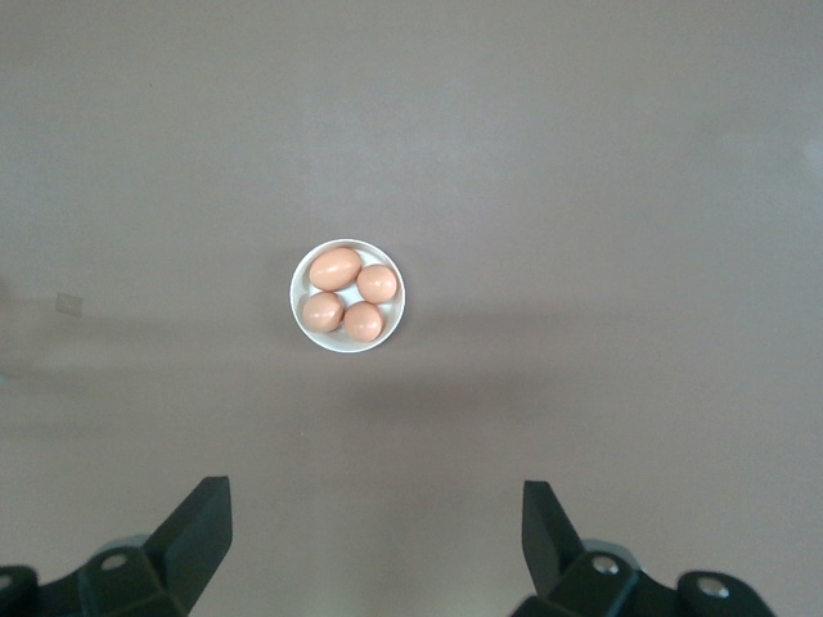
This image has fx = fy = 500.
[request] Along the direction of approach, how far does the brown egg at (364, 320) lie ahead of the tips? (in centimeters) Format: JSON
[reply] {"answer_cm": 35.7}
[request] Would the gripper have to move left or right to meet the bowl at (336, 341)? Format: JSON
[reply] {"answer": "left"}
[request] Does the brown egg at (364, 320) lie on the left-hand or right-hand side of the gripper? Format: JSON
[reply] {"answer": "left"}
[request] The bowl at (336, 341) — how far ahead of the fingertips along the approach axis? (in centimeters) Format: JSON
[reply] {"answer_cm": 36.8}
